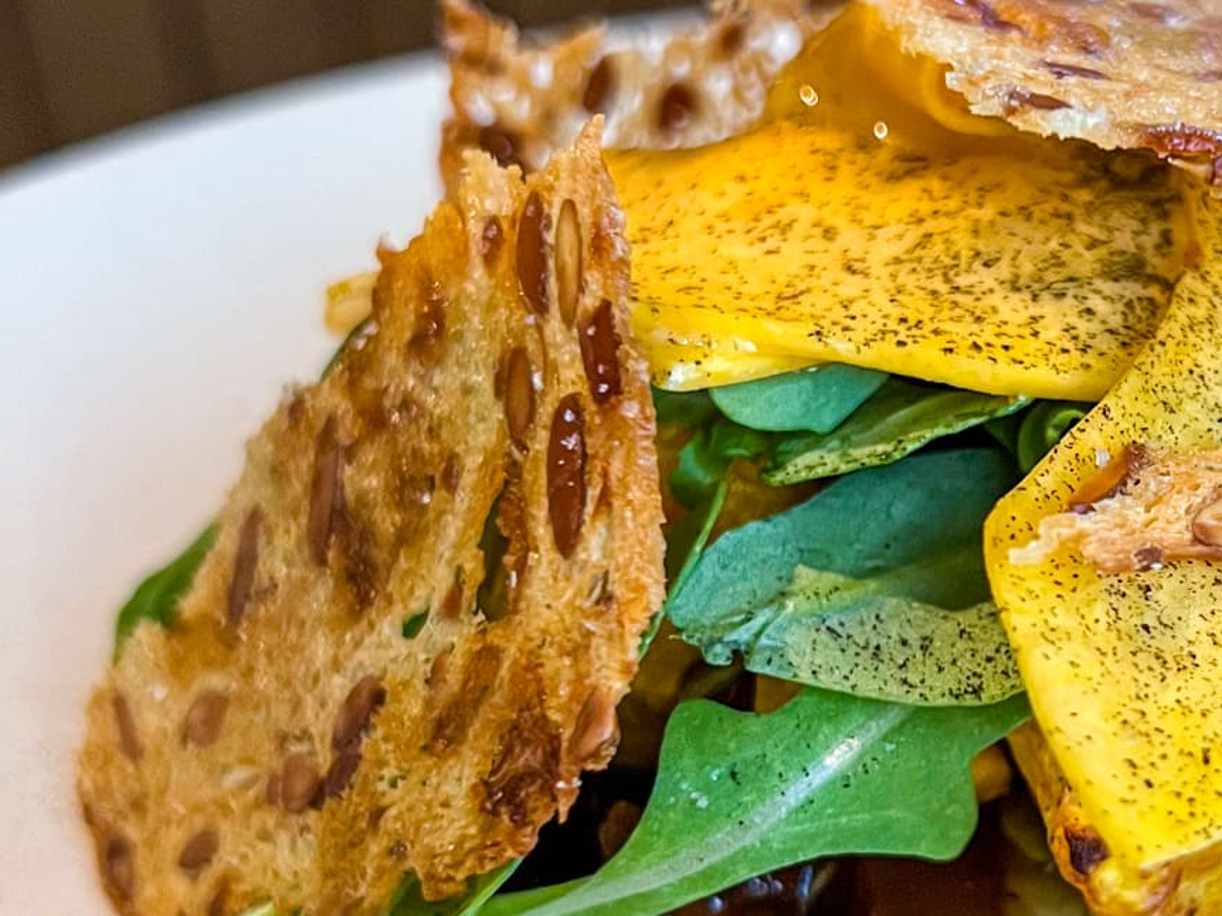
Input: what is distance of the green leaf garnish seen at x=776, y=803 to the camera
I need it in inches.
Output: approximately 9.1 inches
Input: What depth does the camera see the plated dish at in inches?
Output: approximately 9.2 inches
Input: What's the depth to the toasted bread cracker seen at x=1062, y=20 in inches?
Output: approximately 9.4 inches
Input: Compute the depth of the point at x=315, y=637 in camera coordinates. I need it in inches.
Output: approximately 9.4 inches
